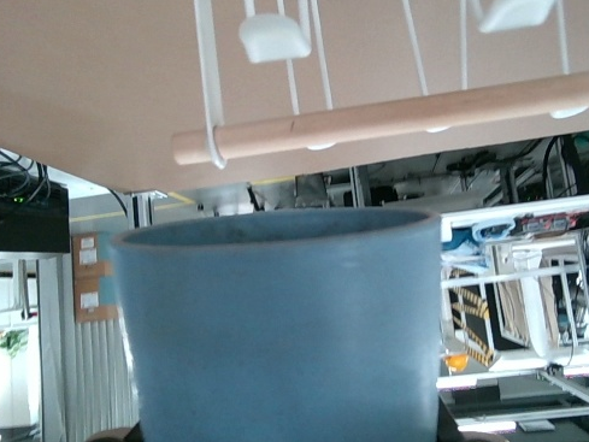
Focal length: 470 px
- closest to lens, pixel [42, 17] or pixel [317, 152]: pixel [42, 17]
